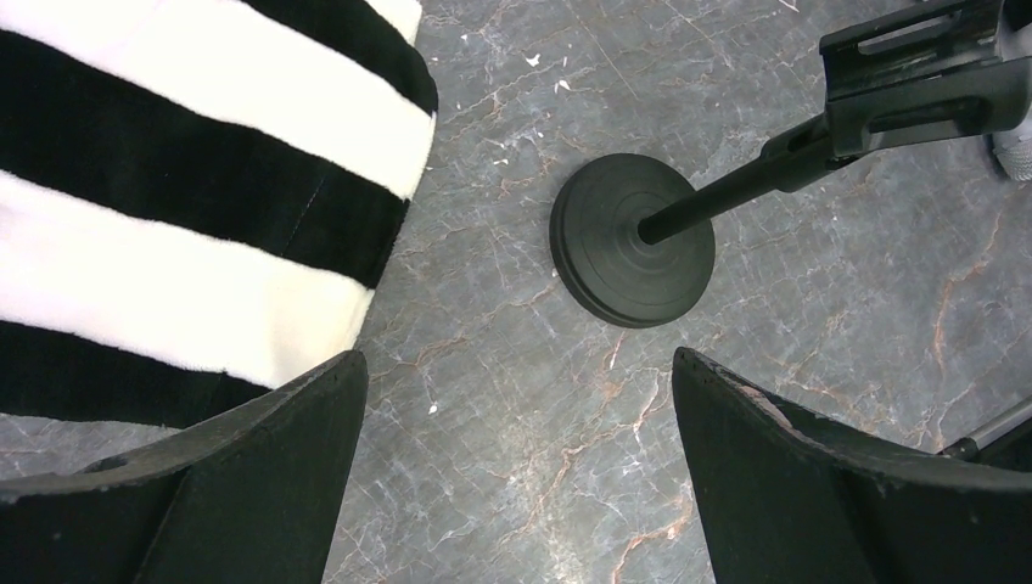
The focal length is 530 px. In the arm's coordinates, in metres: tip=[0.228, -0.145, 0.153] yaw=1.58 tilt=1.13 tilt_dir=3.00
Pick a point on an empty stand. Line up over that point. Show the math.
Empty stand: pixel (632, 243)
Spot straight below the gripper: (435, 385)
Error right in the image ~ 0.113 m
Error up in the image ~ 0.085 m
Image right, in the arm's axes = (cos(yaw), sin(yaw)) = (cos(1.58), sin(1.58)) = (-0.009, 1.000)
Image up, in the arm's axes = (-sin(yaw), cos(yaw)) = (-1.000, -0.009)
Move = error right * image right + error up * image up = 0.113 * (-0.009, 1.000) + 0.085 * (-1.000, -0.009) = (-0.086, 0.112) m
Target = tip + move = (0.228, -0.145) + (-0.086, 0.112) = (0.142, -0.033) m
Distance to move = sqrt((-0.086)**2 + 0.112**2) = 0.141 m
Lined up before moving (within 0.02 m)? 0.141 >= 0.02, so no
